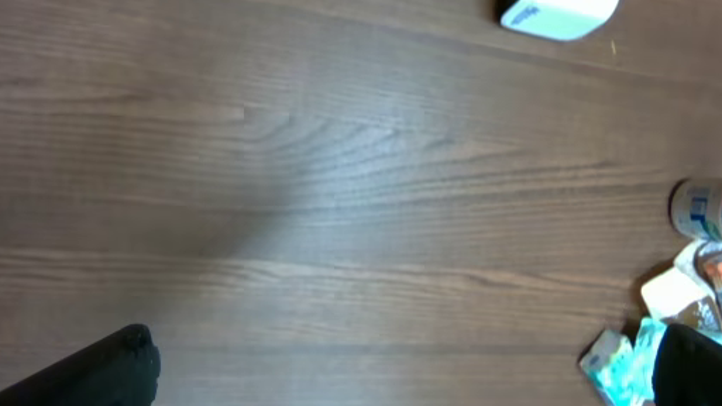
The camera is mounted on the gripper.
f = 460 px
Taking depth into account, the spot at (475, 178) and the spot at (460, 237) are 0.057 m apart.
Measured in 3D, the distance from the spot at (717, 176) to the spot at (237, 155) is 0.518 m.
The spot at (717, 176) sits 0.496 m from the camera.
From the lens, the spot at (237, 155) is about 0.375 m away.
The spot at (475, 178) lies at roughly 0.425 m from the camera.
